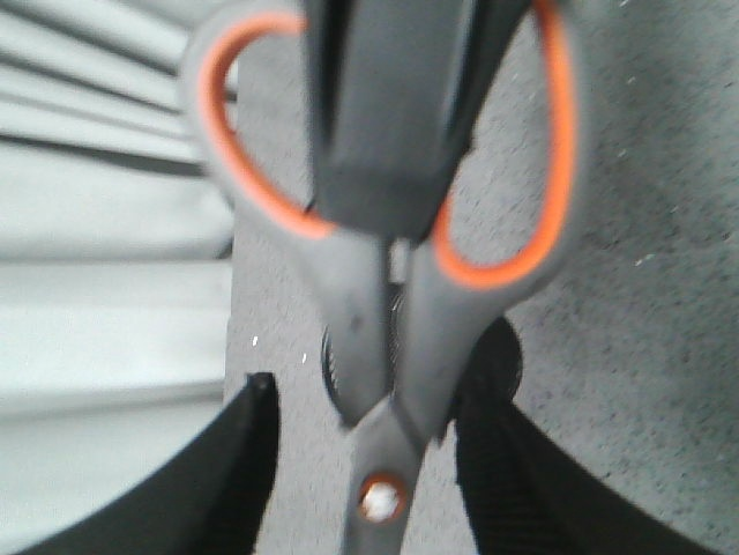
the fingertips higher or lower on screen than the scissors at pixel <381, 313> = Lower.
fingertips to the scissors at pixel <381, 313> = 25 mm.
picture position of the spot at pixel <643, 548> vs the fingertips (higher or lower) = Lower.
